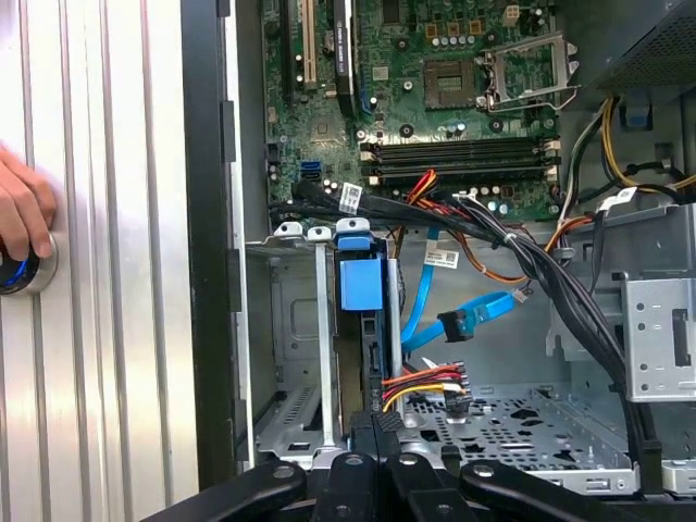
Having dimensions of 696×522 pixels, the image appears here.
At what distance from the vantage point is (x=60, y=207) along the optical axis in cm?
40.4

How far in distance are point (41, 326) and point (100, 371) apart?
2.79 inches

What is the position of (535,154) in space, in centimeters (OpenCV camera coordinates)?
(15.5, -9.0, 35.0)

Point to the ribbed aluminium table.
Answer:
(110, 327)

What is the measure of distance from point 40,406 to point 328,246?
1.185 feet

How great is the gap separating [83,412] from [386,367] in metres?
0.33

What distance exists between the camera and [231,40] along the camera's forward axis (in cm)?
22.1

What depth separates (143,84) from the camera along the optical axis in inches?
15.78

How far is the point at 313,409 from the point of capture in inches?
11.86

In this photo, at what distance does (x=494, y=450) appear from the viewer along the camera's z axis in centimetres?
26.2

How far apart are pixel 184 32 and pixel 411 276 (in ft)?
0.81

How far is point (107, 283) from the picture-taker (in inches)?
15.76

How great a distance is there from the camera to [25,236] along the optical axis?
36.7cm

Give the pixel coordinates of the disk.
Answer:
(361, 285)

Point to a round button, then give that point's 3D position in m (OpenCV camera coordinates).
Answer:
(27,273), at (-0.284, 0.007, 0.382)

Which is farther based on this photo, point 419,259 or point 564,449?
point 419,259

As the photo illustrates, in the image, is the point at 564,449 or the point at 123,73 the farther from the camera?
the point at 123,73

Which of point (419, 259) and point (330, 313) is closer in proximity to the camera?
point (330, 313)

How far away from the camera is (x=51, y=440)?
40.3 centimetres

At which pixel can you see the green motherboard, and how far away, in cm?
[457,98], 36.1 cm

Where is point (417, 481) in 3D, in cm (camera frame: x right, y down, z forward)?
(1.7, 5.1, 10.2)

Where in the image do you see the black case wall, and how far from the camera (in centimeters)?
[208, 218], 21.3 centimeters

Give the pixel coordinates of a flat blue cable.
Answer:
(462, 320)
